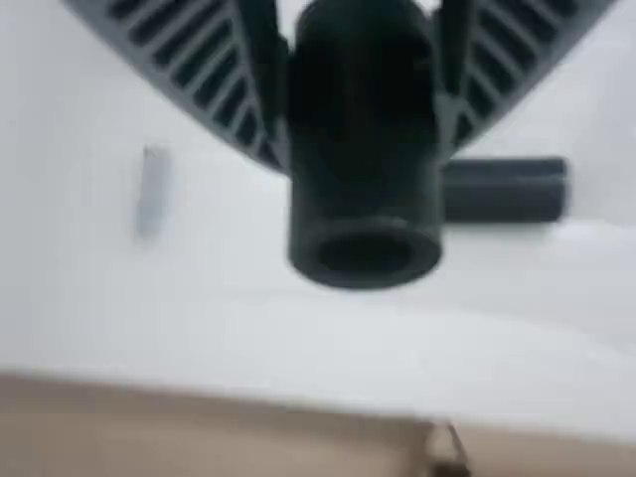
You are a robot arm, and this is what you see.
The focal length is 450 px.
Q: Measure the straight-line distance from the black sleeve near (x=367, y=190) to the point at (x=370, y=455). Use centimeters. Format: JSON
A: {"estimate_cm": 21.8}
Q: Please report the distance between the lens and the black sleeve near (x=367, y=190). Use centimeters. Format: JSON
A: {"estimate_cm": 6.5}
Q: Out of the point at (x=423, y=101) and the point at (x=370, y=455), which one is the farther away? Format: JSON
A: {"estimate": "point at (x=370, y=455)"}
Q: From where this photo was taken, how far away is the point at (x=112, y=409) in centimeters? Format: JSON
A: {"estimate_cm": 25.7}
